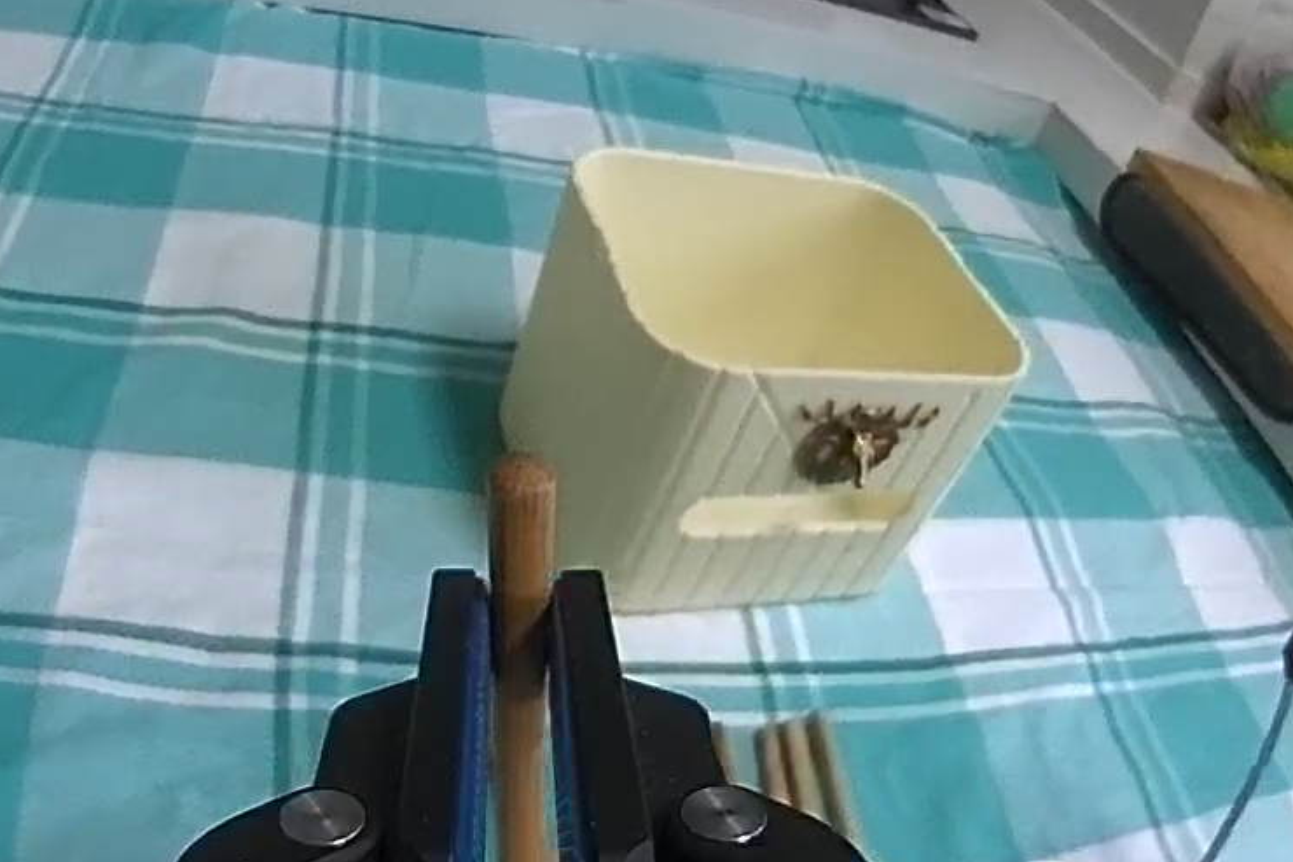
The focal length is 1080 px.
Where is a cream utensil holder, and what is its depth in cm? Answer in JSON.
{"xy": [753, 375], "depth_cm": 32.2}
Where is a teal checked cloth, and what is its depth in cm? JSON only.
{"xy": [82, 453], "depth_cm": 39.0}
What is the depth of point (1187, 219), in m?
0.671
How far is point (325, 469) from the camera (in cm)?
41.7
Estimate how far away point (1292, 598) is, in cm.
48.3
